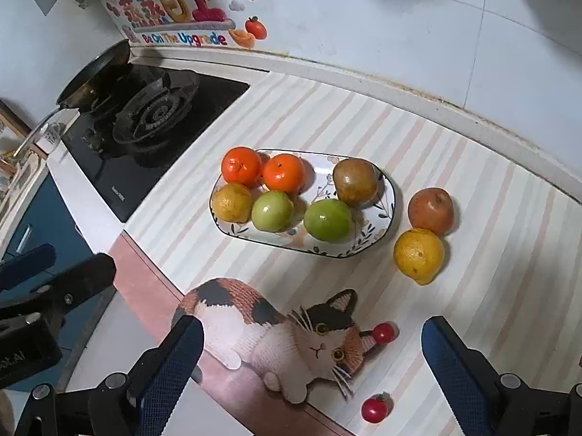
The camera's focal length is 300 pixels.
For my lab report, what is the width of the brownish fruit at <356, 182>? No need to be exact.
0.06 metres
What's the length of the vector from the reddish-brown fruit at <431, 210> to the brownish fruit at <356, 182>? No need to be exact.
0.10 metres
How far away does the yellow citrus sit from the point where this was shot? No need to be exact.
0.39 metres
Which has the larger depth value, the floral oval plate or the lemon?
the floral oval plate
